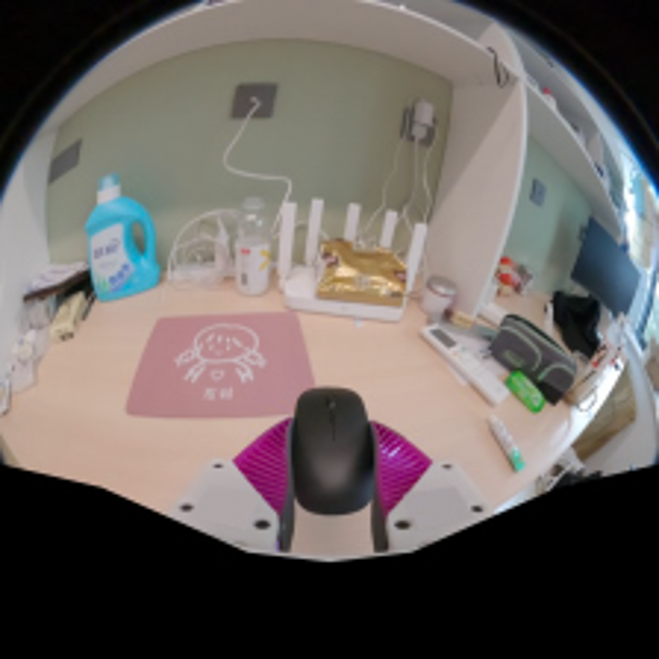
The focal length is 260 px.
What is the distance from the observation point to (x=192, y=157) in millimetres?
396

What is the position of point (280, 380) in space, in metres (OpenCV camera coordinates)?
(-0.064, 0.068, 0.329)

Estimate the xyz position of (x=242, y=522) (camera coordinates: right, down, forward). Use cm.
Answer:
(-2.8, 6.3, 6.1)

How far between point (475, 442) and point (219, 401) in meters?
0.333

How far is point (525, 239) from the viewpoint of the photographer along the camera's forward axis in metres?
0.683

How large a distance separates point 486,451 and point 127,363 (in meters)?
0.529

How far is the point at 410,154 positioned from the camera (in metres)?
0.481

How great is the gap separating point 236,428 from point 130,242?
45.0 cm

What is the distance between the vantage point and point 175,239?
49.6 centimetres

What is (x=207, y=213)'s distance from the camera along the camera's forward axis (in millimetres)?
483

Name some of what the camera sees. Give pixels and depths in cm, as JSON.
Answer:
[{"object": "black mouse", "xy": [330, 448], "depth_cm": 11.8}, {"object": "white router", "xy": [345, 307], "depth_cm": 45.0}, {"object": "blue detergent bottle", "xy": [119, 242], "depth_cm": 35.8}]

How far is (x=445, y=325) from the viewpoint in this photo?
0.465 meters

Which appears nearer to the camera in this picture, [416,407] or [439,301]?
[416,407]

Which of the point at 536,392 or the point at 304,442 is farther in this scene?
the point at 536,392

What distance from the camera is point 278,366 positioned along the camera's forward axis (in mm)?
349

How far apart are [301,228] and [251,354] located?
330 millimetres

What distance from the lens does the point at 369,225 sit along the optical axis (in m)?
0.567

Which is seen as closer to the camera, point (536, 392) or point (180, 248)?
point (536, 392)
